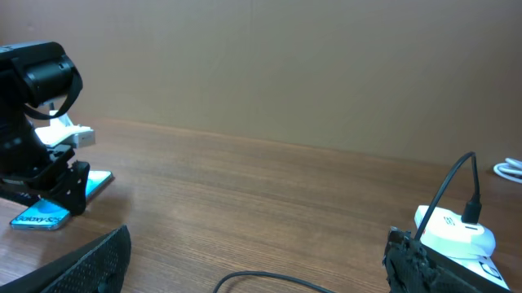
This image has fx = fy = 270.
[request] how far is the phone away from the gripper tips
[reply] 40.3 centimetres
